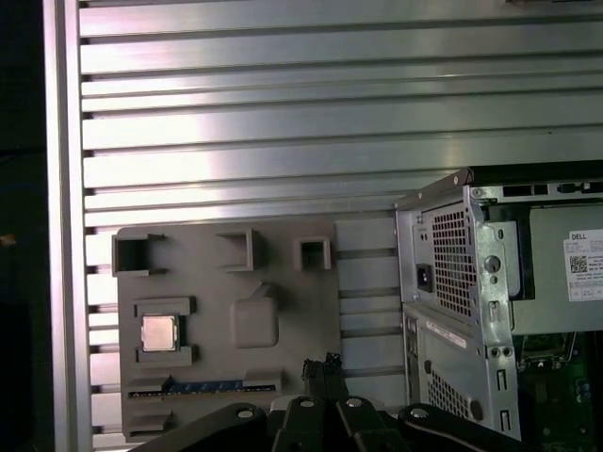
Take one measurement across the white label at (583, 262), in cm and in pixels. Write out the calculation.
Actual size ≈ 4.2 cm
Opposite edges: (583, 231), (583, 300)
Size in pixels = 300 - 231 = 69 px
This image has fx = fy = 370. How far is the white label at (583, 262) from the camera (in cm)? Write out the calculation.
Distance from the camera = focal length × actual size / size in pixels = 370 × 4.2 / 69 = 22.5 cm
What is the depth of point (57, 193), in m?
0.38
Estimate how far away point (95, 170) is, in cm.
38.2
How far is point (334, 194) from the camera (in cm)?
38.5
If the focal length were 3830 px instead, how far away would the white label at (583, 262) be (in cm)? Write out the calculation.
Distance from the camera = focal length × actual size / size in pixels = 3830 × 4.2 / 69 = 233.1 cm
